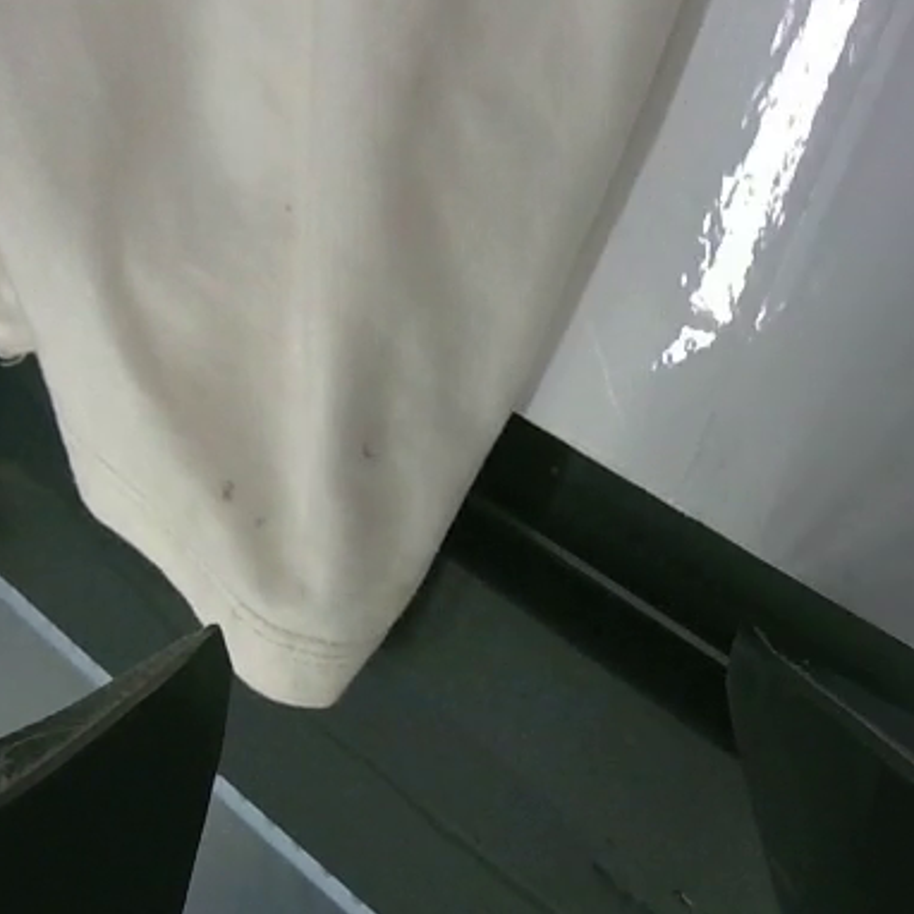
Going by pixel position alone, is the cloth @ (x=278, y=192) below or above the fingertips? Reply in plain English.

In the picture, the cloth @ (x=278, y=192) is above the fingertips.

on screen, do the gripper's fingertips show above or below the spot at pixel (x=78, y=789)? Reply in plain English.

In the 2D image, the gripper's fingertips are above the spot at pixel (x=78, y=789).

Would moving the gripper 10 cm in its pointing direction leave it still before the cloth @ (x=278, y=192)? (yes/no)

no

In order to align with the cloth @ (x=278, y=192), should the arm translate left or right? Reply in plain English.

To grasp the cloth @ (x=278, y=192), the jaws have to slide left.

